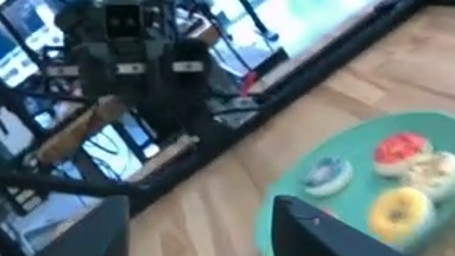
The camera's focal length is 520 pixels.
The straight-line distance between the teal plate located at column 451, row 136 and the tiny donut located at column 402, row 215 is 10.2 centimetres.
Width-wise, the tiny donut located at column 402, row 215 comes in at 4.8 centimetres.
